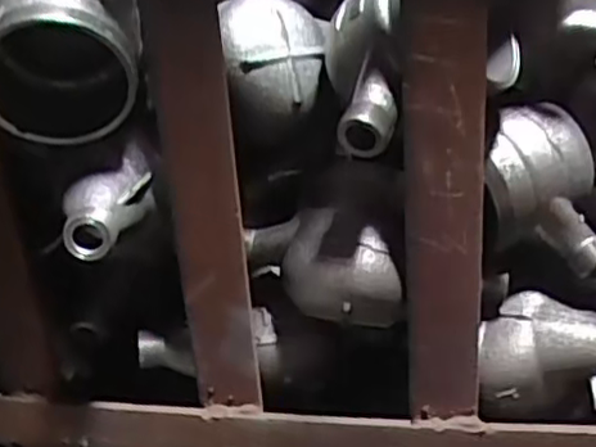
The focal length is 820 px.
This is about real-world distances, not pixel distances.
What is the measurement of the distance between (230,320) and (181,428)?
90mm

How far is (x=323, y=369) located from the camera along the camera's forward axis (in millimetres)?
533

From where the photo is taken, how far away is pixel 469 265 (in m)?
0.436

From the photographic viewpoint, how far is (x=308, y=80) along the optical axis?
1.448 ft

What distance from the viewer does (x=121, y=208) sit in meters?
0.424

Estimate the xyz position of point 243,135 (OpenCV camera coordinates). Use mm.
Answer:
(-31, -49, 457)

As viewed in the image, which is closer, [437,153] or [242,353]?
[437,153]

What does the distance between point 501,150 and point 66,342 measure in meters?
0.296

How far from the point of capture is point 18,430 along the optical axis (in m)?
0.537

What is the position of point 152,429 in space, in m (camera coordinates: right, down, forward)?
(-0.093, 0.131, 0.521)

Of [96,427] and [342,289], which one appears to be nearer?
[342,289]

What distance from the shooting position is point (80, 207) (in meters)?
0.410

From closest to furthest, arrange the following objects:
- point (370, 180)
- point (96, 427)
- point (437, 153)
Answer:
point (437, 153) < point (370, 180) < point (96, 427)

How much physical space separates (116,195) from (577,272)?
0.264 m

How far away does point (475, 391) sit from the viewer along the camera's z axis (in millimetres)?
476

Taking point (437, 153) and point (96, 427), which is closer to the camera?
point (437, 153)

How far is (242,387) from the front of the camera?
1.632 feet

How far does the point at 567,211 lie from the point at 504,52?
9.7 centimetres

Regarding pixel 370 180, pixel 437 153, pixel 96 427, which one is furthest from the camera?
pixel 96 427

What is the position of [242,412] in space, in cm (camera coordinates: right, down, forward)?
(-3.4, 11.7, 50.4)

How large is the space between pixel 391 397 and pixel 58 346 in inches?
8.66

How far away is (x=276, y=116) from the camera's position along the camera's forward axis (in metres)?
0.445

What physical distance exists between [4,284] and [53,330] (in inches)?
1.73
